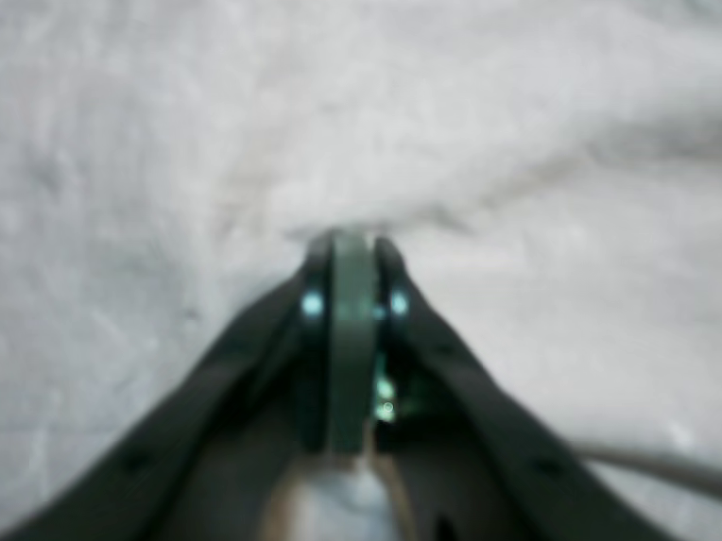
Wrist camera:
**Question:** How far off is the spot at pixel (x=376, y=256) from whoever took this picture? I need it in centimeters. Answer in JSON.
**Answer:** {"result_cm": 10.8}

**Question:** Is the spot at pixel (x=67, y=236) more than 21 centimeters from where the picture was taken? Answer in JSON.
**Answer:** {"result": false}

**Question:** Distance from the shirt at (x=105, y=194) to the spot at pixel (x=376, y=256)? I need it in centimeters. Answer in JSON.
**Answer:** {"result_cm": 7.3}

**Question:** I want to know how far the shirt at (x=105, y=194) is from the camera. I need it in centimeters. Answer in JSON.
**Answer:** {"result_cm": 12.9}

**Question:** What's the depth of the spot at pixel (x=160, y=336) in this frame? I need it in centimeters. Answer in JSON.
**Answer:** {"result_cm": 12.6}

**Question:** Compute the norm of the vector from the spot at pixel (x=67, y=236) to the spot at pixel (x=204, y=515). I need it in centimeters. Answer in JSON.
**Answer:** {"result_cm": 9.4}

